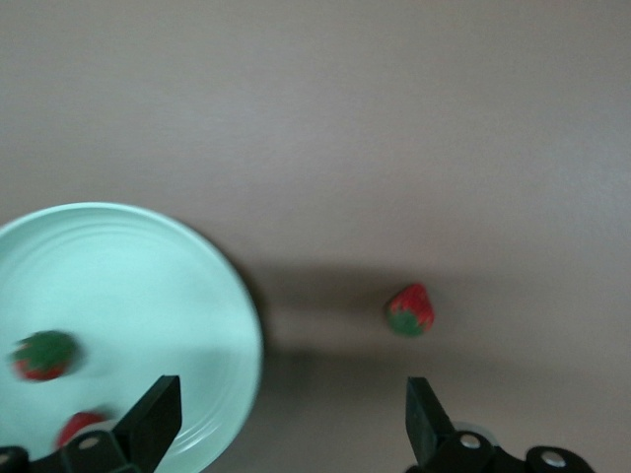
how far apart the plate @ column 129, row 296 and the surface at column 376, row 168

189 mm

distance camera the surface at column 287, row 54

251 mm

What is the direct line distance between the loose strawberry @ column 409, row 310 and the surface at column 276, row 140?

142 mm

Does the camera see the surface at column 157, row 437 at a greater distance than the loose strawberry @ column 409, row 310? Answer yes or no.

No

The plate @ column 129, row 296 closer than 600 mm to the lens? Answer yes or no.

Yes

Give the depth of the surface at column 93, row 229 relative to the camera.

245 mm

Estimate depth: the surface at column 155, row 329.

261 mm

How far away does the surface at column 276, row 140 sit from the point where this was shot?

256 mm

